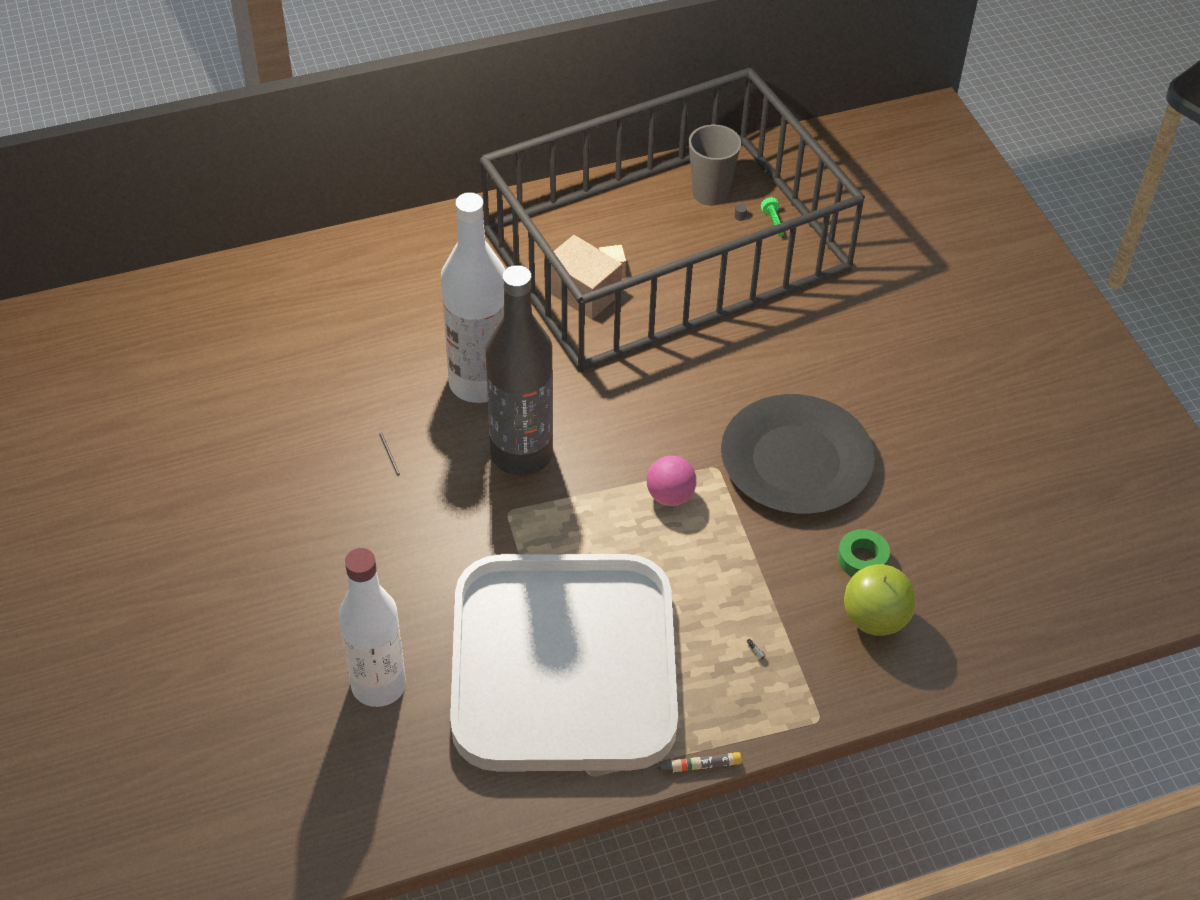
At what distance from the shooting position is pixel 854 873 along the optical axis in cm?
259.4

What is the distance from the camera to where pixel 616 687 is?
1.956 m

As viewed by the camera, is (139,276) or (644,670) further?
(139,276)

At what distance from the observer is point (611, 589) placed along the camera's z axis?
2038 millimetres

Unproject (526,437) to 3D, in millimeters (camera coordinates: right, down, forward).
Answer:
(-86, -15, 2089)

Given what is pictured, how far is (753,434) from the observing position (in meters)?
2.179

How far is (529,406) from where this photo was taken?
204.7 cm

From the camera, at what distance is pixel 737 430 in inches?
85.63

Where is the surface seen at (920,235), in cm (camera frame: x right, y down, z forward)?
(43.2, -28.9, 241.4)

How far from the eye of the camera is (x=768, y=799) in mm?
2667

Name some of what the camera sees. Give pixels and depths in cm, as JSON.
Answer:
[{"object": "cup", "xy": [713, 162], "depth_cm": 237.0}, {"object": "bottle", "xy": [371, 634], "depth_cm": 183.2}]

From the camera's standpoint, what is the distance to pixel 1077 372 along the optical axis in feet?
7.423

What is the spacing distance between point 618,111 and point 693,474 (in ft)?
1.819

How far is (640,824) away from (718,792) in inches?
29.98

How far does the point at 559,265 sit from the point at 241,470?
0.456 meters

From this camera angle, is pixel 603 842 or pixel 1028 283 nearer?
pixel 1028 283

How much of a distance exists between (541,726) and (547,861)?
2.422 ft

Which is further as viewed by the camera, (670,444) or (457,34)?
(457,34)
